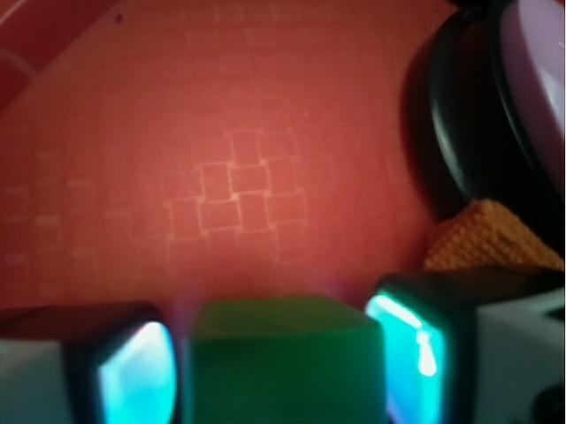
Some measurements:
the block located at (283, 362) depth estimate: 1.6in
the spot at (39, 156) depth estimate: 2.6in
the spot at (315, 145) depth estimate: 2.9in
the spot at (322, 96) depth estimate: 3.0in
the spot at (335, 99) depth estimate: 3.0in
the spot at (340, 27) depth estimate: 3.1in
